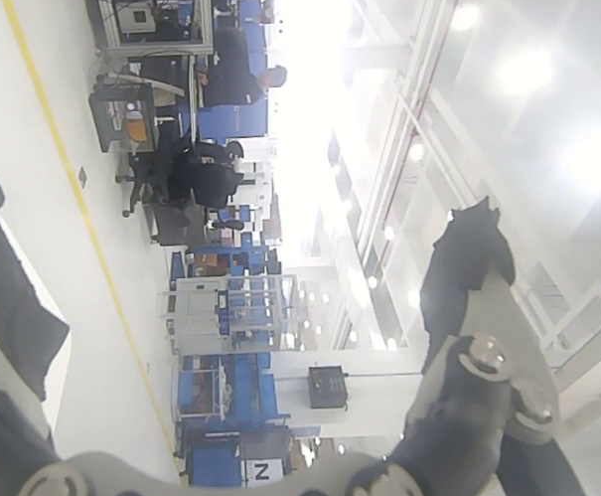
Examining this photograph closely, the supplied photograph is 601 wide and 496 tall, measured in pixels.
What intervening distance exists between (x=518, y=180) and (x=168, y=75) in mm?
3281

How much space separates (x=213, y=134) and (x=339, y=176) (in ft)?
8.120

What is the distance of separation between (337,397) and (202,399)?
1.816 metres

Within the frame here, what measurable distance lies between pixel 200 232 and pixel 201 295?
3.826 feet

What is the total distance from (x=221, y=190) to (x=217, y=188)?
49 millimetres

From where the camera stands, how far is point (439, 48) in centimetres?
488.4

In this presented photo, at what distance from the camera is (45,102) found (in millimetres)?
2160

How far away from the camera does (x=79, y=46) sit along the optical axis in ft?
8.603

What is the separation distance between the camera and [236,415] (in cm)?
605.2

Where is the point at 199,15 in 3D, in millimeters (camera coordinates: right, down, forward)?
(-791, -1790, 3121)

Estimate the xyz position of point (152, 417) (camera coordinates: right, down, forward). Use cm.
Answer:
(-158.1, 172.3, 461.2)

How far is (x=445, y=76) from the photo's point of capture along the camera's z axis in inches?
196.87

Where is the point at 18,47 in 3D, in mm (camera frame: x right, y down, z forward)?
(-1387, -984, 1878)

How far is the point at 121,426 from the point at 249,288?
8.590 ft

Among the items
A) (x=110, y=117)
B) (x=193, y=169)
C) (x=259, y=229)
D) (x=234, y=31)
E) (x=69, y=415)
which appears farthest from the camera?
(x=259, y=229)

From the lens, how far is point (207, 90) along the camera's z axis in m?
3.442

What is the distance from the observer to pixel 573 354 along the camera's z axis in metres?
4.556

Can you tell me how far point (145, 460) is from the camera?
4.271 m

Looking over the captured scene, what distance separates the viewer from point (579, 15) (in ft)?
11.350

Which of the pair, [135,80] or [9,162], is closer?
[9,162]

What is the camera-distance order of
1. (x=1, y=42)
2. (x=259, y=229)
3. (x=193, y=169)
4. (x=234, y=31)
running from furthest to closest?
(x=259, y=229) > (x=193, y=169) > (x=234, y=31) > (x=1, y=42)

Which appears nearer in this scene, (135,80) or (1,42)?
(1,42)

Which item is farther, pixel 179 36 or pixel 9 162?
pixel 179 36
